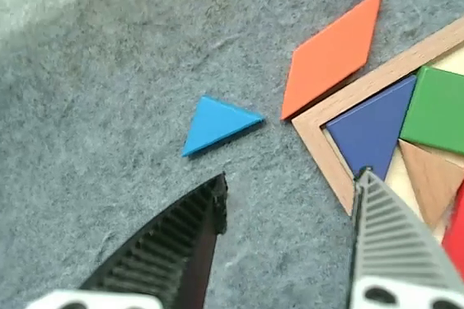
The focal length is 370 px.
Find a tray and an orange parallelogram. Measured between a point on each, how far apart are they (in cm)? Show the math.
Tray: pixel (315, 128), depth: about 18.5 cm
Orange parallelogram: pixel (334, 52), depth: about 17.9 cm
Gap in the image plane: about 3.7 cm
Depth gap = 18.5 - 17.9 = 0.6 cm
Total distance = sqrt(gap in the image plane^2 + depth gap^2) = sqrt(3.7^2 + 0.6^2) = 3.7 cm
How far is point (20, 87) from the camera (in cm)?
21.6
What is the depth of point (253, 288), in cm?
20.6
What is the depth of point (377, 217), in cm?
9.9
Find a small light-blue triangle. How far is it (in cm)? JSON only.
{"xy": [216, 122], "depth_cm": 19.1}
